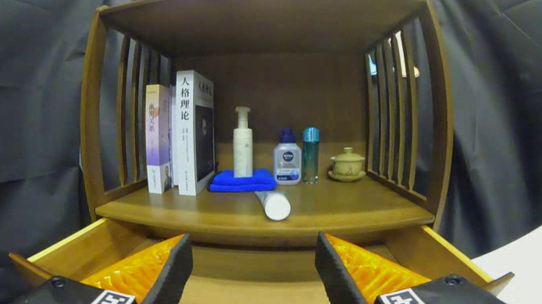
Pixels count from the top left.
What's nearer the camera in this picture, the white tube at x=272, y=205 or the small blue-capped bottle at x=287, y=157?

Pretty sure it's the white tube.

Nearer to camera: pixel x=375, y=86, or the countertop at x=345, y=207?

The countertop at x=345, y=207 is closest.

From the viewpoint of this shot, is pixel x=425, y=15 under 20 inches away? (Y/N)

Y

